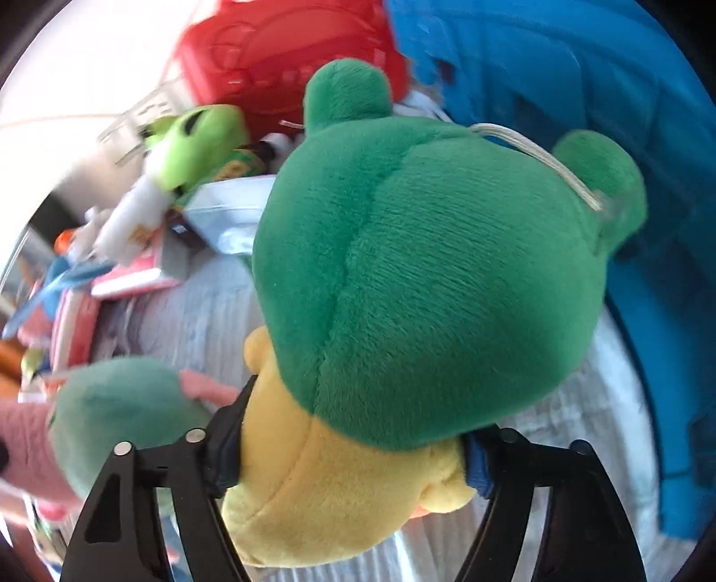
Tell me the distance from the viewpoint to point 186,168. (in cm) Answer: Its depth is about 20.7 centimetres.
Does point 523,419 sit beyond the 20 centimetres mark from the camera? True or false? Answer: False.
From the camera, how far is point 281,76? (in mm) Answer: Maybe 233 millimetres.
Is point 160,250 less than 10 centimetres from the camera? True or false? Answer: False.
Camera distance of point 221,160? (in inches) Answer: About 8.7 inches.
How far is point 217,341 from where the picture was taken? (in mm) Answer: 192 millimetres from the camera.
